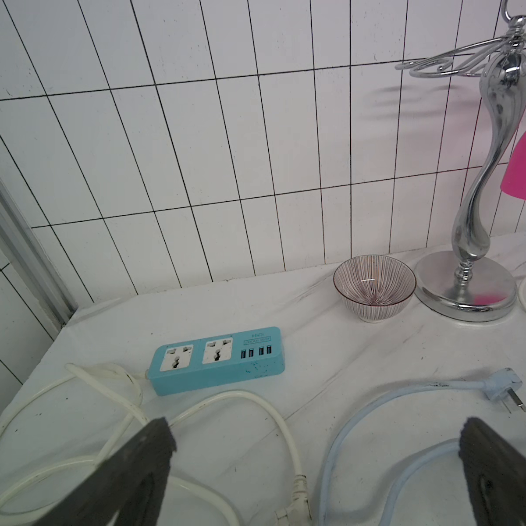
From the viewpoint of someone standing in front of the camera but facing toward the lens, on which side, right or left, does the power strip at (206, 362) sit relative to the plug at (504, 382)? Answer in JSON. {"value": "right"}
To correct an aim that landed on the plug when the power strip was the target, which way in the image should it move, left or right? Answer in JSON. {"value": "left"}
